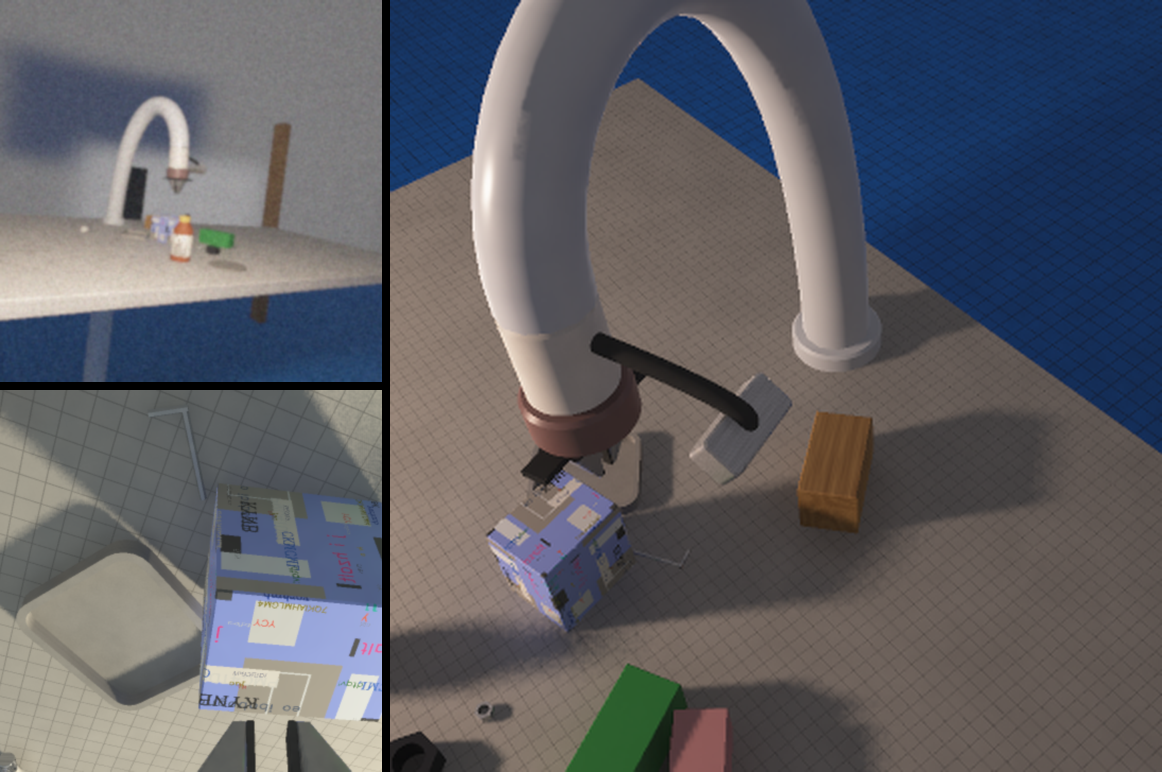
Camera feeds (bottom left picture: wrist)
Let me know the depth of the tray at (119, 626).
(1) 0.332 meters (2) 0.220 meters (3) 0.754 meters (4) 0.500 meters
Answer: 1
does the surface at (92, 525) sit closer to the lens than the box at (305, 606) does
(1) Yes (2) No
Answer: 2
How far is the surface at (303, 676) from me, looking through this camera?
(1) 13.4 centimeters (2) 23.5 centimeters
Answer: 2
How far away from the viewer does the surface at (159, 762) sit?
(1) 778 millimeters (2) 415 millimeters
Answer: 2
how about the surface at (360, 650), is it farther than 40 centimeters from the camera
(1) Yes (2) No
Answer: 2
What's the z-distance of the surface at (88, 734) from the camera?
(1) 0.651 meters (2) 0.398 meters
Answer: 2
